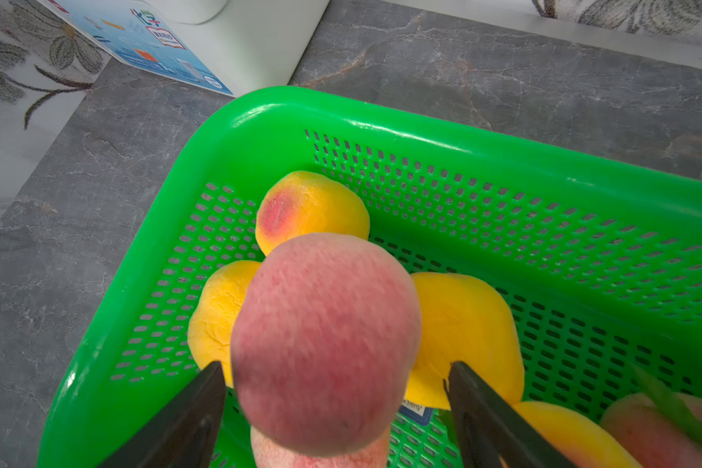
Straight-line range from the fingertips to the basket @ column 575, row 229: 0.130 metres.
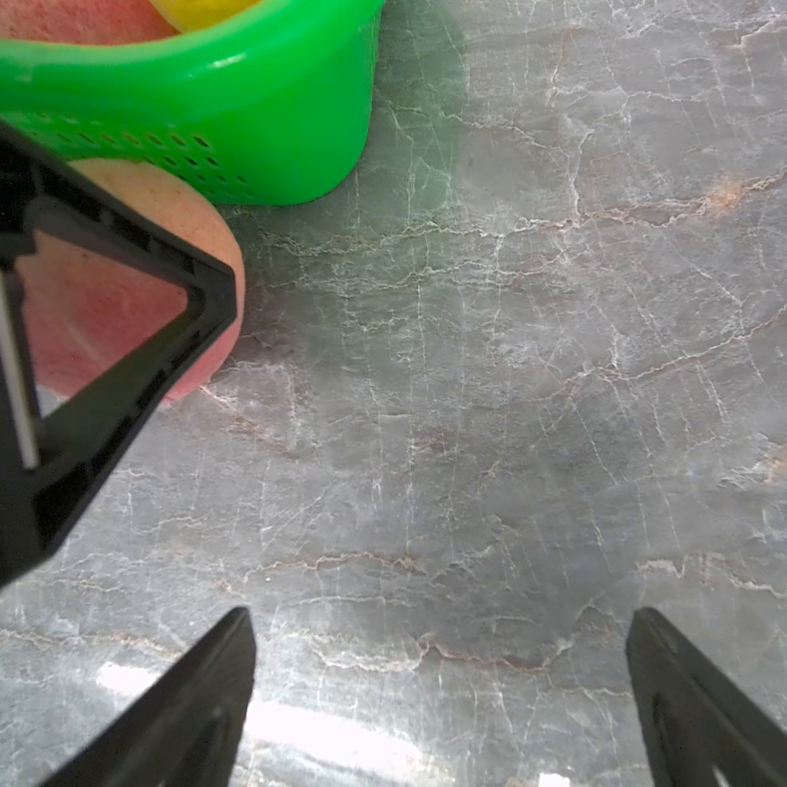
Straight-line range from the fingertips to the basket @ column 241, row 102: 0.117 metres.
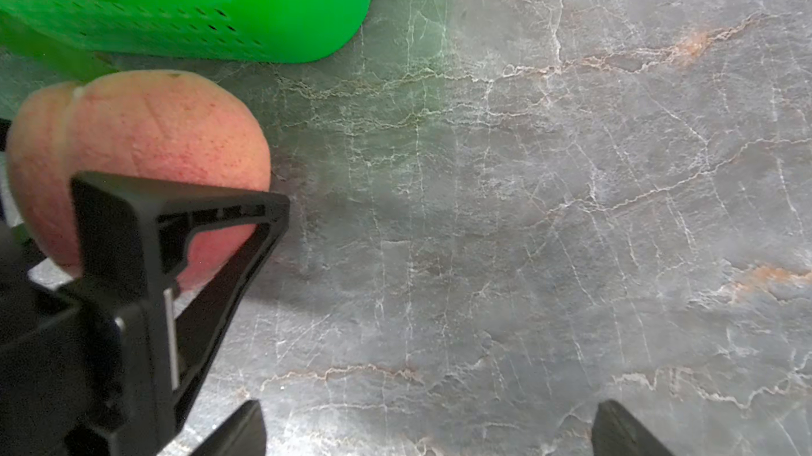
Straight-line range from the fingertips to the pink-red peach @ column 157, row 124: 0.110 metres.
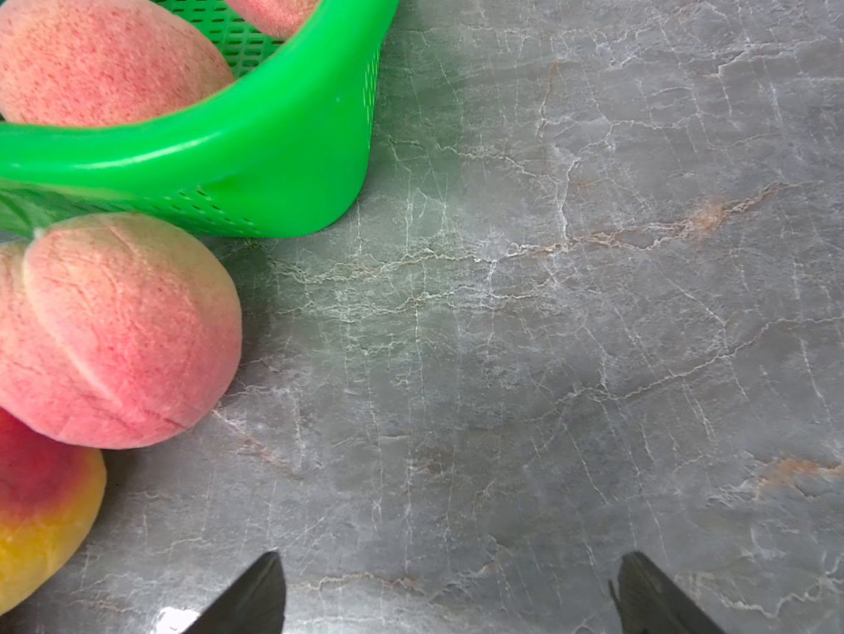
Straight-line range from the fingertips to the green basket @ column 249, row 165: 0.104 metres.
